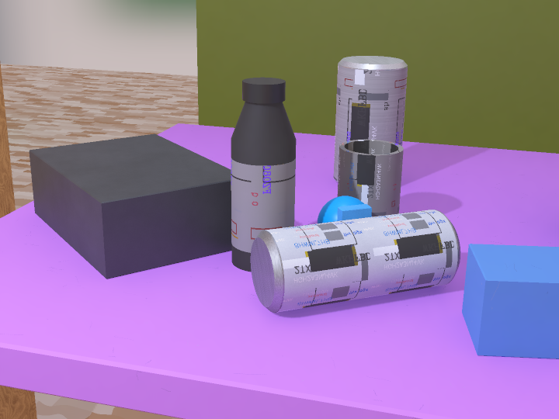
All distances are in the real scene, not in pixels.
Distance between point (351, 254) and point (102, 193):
18.3 centimeters
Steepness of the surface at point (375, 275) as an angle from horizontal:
88 deg
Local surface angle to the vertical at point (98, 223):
0 deg
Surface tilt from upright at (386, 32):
0 deg
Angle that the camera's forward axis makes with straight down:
71 deg
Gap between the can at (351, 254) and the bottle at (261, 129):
2.7 centimeters
